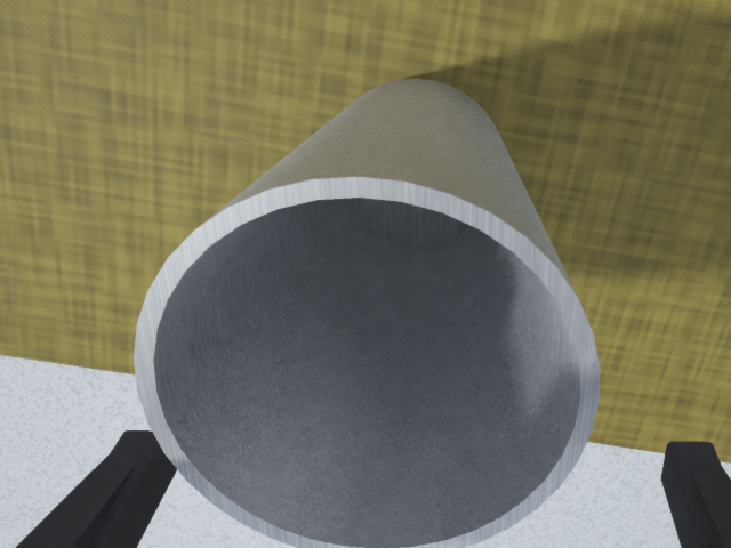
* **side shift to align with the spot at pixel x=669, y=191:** 7 cm right
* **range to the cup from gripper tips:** 5 cm
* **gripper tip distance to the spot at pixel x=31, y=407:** 18 cm
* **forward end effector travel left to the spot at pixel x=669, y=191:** 10 cm
